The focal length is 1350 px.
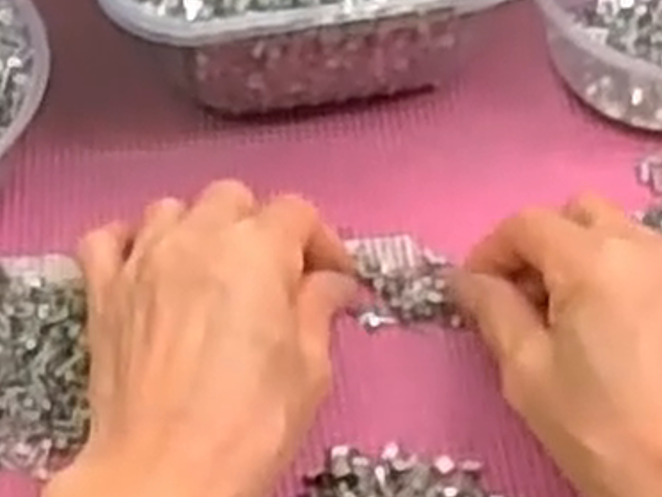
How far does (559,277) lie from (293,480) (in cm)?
10.9

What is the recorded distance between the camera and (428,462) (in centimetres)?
44.4

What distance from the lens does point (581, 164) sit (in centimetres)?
51.8

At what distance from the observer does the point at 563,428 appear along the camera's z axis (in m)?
0.393

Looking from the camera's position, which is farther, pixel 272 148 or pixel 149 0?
pixel 272 148

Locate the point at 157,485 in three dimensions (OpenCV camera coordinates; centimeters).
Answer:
(-4.7, 6.4, 37.0)

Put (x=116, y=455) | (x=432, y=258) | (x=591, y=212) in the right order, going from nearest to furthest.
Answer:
1. (x=116, y=455)
2. (x=591, y=212)
3. (x=432, y=258)

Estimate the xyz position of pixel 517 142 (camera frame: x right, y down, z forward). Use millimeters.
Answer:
(72, -41, 523)

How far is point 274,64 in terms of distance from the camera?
494 millimetres

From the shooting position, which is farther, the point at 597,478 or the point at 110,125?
the point at 110,125

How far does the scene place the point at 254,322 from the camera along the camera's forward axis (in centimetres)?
39.8

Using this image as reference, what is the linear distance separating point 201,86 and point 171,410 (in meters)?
0.166

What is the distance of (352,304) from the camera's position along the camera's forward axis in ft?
1.568

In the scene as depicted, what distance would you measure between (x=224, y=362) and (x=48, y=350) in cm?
9.5

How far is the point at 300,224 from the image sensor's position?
1.431 ft

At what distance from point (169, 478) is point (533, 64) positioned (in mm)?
244

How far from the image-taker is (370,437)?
0.450m

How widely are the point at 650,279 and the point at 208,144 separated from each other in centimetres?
19.7

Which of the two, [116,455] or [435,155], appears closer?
[116,455]

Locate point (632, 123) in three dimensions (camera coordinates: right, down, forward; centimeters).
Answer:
(11.7, -4.9, 52.6)

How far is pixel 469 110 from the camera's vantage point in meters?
0.531

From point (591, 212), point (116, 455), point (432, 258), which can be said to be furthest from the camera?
point (432, 258)

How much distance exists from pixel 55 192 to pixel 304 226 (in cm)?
11.7
